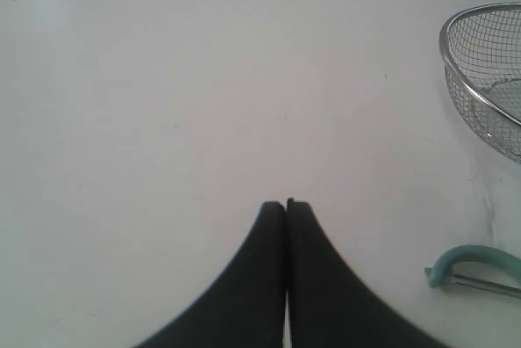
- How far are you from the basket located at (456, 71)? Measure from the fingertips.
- 267 mm.
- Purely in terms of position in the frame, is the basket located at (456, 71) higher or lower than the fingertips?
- Higher.
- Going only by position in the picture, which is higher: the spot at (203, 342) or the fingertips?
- The fingertips.
